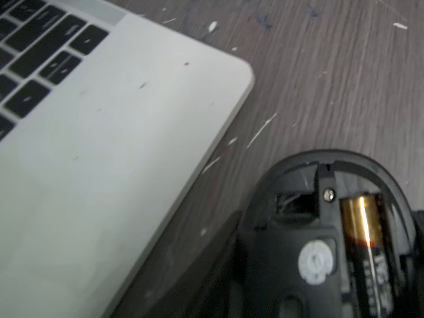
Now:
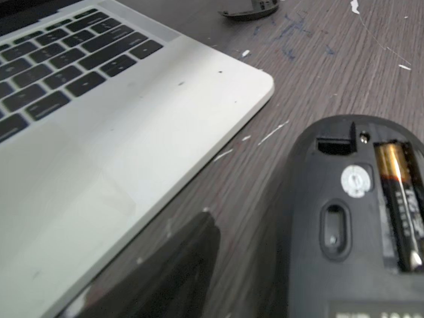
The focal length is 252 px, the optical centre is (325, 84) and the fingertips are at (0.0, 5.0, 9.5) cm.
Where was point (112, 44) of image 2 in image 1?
[44, 36]
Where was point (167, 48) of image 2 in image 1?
[114, 36]
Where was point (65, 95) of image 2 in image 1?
[6, 117]
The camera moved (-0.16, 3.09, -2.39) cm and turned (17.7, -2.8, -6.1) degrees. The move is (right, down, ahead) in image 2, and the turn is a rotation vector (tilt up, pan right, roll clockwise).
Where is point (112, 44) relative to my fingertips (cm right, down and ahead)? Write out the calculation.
In image 1: (44, 36)
Lens distortion: small
With the camera's turn undone = (44, 36) rotated by (-17.7, 2.8, 6.1) degrees = (79, 88)
Shift in y = 88 - 44 = 44 px
Pixels from centre = 88 - 84 = 4 px
Depth = (focal length * move down - pixels from centre * move ahead) / shift = (252 * 3.09 - 4 * (-2.39)) / 44 = (778.68 - (-9.56)) / 44 = 788.24 / 44 = 17.9 cm
Right of the camera ~ -15.2 cm
Down from the camera ~ -2.6 cm
From the fingertips = (right, down, depth) - fingertips = (-15.2, -2.6, 17.9) - (0.0, 5.0, 9.5) = (-15.2, -7.6, 8.4) cm
Between the fingers? no
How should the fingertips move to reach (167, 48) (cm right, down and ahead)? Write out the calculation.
In image 1: (114, 36)
Lens distortion: small
With the camera's turn undone = (114, 36) rotated by (-17.7, 2.8, 6.1) degrees = (140, 94)
Shift in y = 94 - 48 = 46 px
Pixels from centre = 94 - 84 = 10 px
Depth = (focal length * move down - pixels from centre * move ahead) / shift = (252 * 3.09 - 10 * (-2.39)) / 46 = (778.68 - (-23.9)) / 46 = 802.58 / 46 = 17.4 cm
Right of the camera ~ -10.9 cm
Down from the camera ~ -2.3 cm
From the fingertips = (right, down, depth) - fingertips = (-10.9, -2.3, 17.4) - (0.0, 5.0, 9.5) = (-10.9, -7.3, 7.9) cm
Between the fingers? no
